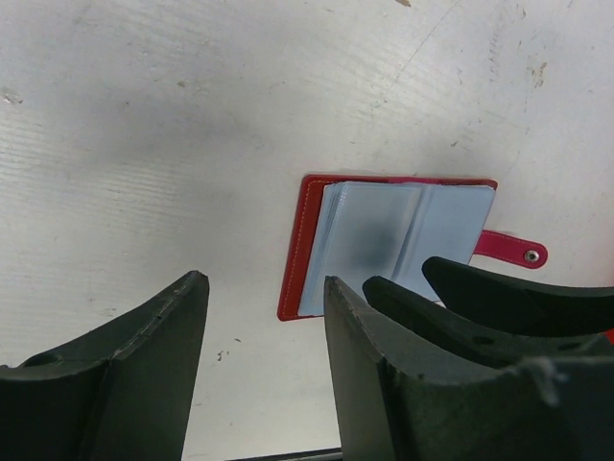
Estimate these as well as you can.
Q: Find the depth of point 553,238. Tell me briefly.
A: The distance between the lens and point 553,238 is 38.5cm.
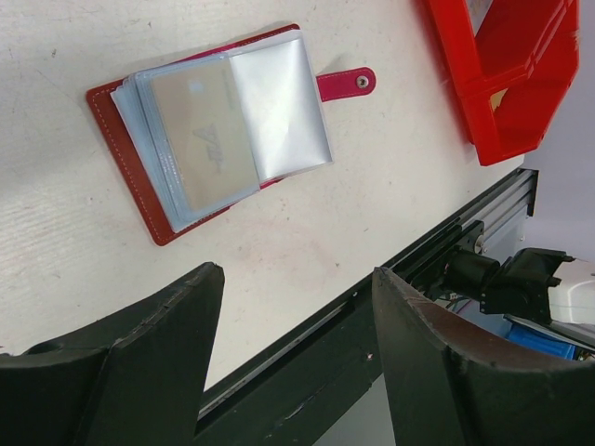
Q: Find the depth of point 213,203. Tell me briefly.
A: The distance between the lens and point 213,203 is 27.6cm.
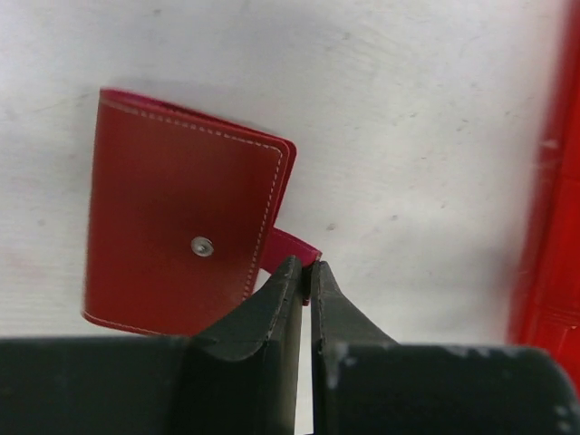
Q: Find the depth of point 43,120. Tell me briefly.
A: The distance between the lens and point 43,120 is 15.7cm.
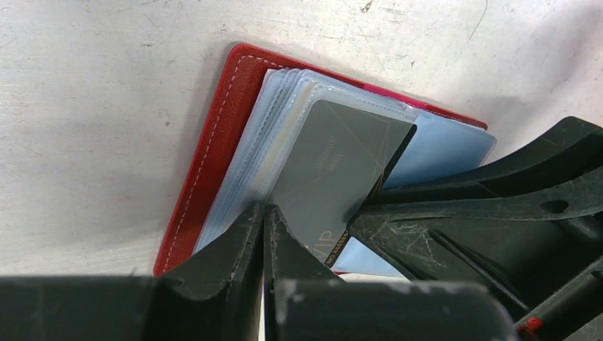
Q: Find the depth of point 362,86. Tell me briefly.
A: The distance between the lens and point 362,86 is 15.6cm.
